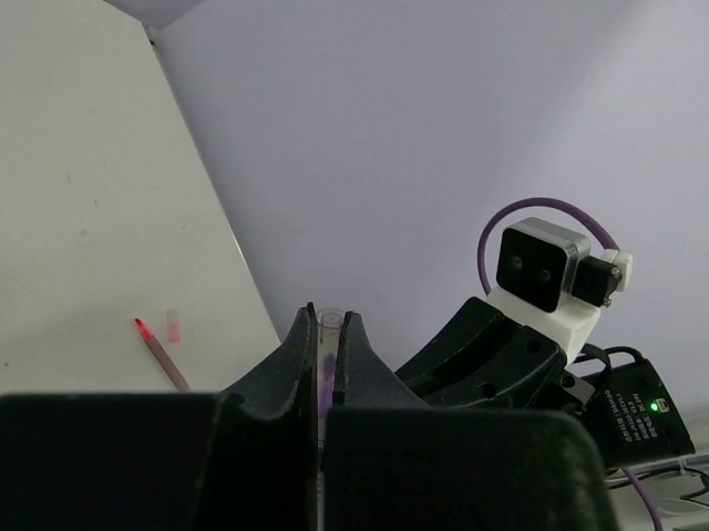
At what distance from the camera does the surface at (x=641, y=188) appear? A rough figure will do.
659 millimeters
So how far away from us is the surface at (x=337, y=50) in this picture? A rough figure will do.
725 millimeters
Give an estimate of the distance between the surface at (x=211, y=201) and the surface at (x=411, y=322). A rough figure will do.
402 millimeters
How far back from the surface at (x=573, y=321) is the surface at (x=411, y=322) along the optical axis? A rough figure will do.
539 millimeters
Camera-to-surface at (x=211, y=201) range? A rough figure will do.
725 millimeters
